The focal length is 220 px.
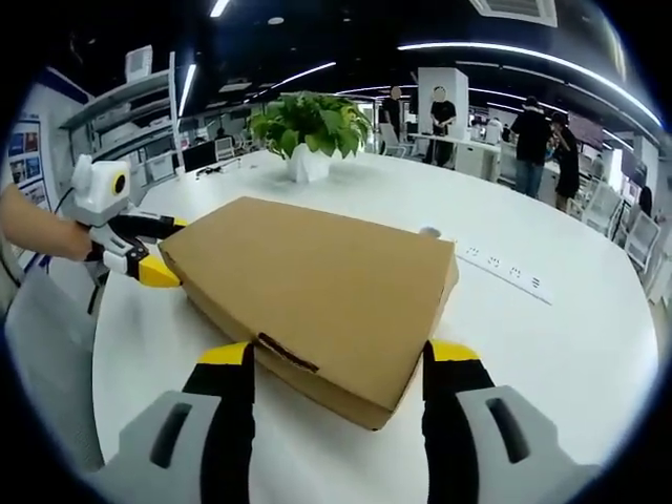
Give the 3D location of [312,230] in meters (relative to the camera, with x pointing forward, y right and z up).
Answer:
(0.201, -0.022, 0.016)

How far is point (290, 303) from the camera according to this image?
128 mm

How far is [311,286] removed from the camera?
0.140 m

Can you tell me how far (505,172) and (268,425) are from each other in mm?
3072

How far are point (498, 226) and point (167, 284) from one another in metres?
0.573

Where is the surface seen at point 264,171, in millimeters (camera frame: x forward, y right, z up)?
(898, -318, 337)

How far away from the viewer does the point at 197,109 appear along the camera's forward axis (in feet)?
14.811

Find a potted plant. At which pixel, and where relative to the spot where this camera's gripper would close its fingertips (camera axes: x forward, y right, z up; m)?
[307,131], offset (0.421, -0.092, 0.378)

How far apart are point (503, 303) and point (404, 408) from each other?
0.187 meters

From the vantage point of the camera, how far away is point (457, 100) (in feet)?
12.184

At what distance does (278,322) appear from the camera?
116 mm

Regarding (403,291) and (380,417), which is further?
(403,291)

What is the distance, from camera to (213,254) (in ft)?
0.590

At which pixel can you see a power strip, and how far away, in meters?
(502, 271), 0.269 meters

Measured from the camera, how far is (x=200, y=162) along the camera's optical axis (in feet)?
7.244

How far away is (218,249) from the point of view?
18.5 cm

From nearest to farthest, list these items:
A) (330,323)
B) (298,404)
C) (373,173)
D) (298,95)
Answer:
(330,323)
(298,404)
(298,95)
(373,173)

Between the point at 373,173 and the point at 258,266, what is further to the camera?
the point at 373,173

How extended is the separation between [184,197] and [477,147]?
3.003 m
